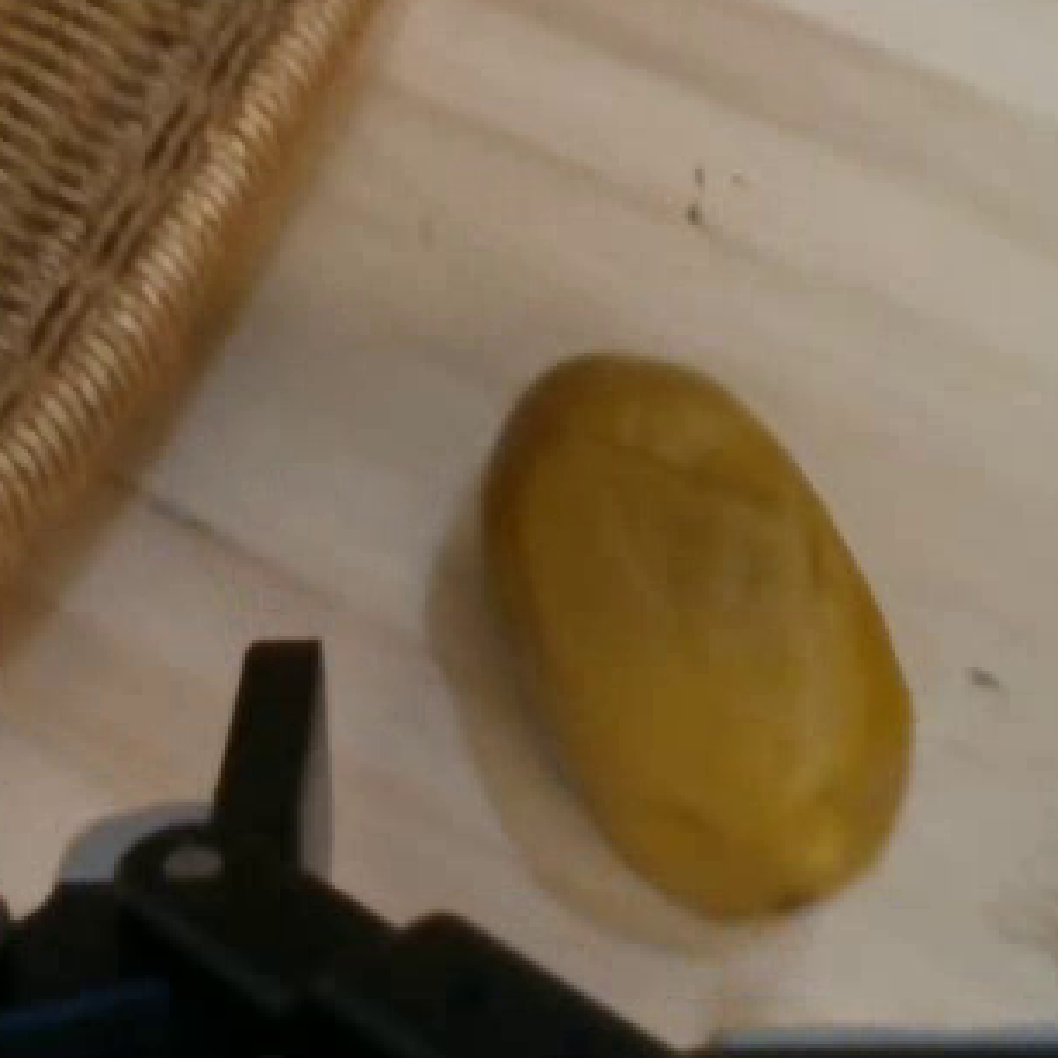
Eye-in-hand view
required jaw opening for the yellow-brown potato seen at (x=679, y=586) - 5.0 cm
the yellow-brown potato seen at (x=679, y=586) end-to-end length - 8.7 cm
